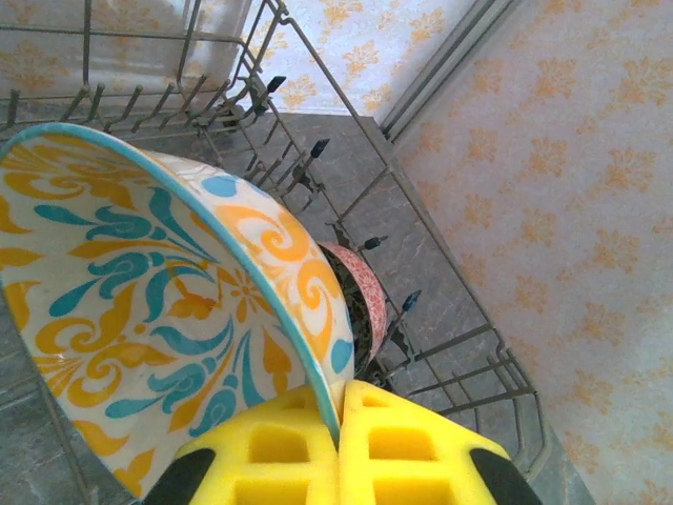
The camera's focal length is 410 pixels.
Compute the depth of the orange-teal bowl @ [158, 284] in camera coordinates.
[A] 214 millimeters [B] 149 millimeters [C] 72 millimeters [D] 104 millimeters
B
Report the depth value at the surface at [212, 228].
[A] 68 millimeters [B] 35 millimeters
A
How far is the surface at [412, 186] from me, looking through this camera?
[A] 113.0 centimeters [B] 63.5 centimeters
B
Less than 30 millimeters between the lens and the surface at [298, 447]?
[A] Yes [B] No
B
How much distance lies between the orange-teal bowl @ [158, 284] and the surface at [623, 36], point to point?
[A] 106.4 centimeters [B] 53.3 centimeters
B
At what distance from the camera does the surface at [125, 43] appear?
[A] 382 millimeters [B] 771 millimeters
A
